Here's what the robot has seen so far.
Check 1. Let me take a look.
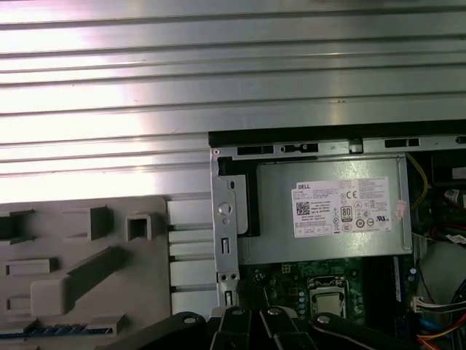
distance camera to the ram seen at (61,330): 0.347 m
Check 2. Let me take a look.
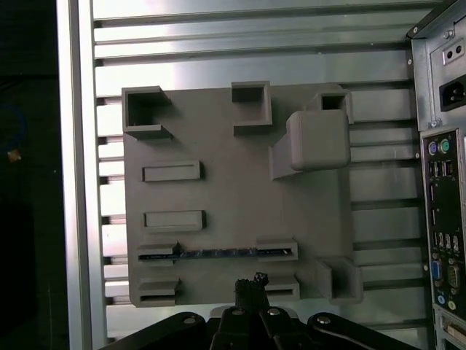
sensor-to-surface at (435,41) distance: 0.268 m
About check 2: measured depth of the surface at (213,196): 0.277 m
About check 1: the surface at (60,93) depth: 0.380 m
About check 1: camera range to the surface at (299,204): 0.223 m
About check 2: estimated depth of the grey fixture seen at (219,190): 0.277 m
